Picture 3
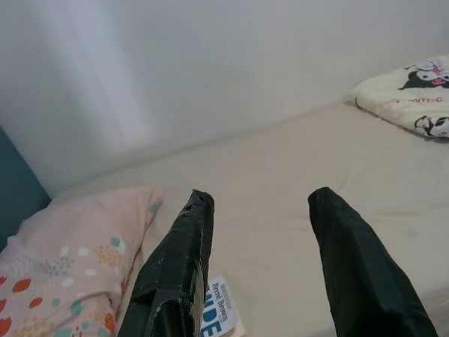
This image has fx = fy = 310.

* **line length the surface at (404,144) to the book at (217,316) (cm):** 73
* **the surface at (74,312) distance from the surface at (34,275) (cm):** 13
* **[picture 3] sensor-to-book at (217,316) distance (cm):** 55
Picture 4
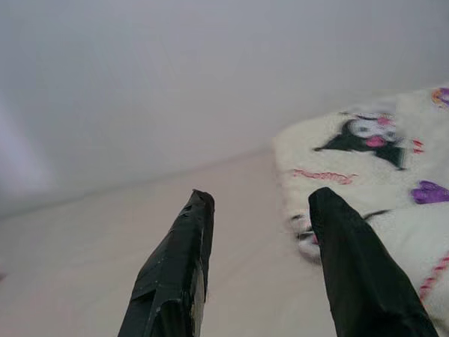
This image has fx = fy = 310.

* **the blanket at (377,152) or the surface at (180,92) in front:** blanket at (377,152)
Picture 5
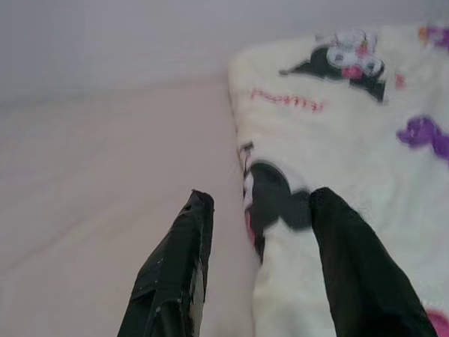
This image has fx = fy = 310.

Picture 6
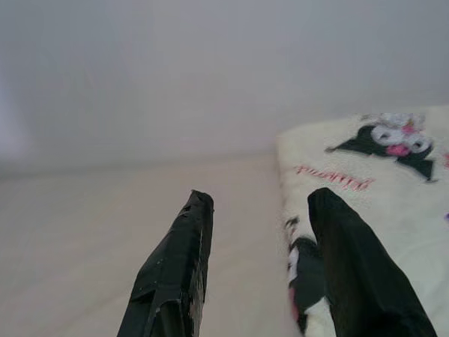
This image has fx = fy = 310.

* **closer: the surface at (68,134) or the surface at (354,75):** surface at (354,75)
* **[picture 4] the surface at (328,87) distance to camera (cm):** 90
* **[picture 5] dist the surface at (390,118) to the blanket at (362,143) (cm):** 9
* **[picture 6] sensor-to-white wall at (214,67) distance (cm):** 81
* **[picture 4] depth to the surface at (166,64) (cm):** 88
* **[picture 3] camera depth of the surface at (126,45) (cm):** 104
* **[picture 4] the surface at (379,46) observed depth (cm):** 86
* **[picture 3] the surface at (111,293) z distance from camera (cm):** 59
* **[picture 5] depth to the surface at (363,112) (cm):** 50
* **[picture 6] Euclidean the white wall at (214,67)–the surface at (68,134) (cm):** 48
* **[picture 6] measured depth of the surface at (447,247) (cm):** 38
